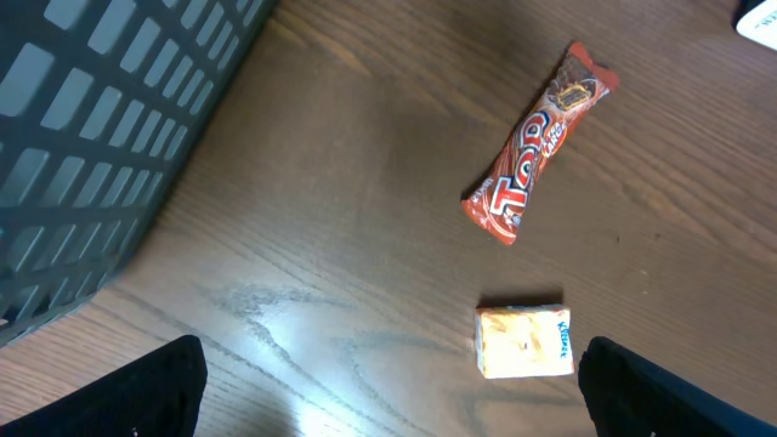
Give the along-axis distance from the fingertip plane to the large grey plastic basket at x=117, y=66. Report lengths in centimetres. 11.8 centimetres
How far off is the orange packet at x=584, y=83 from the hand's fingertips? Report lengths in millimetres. 313 millimetres
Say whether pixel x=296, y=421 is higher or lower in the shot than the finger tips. lower
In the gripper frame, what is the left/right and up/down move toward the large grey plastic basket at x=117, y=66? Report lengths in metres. left: 0.124 metres / up: 0.057 metres
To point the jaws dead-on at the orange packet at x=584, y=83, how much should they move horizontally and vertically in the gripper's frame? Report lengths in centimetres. right: 15.8 centimetres / up: 3.1 centimetres
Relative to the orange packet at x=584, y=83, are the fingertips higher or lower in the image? lower
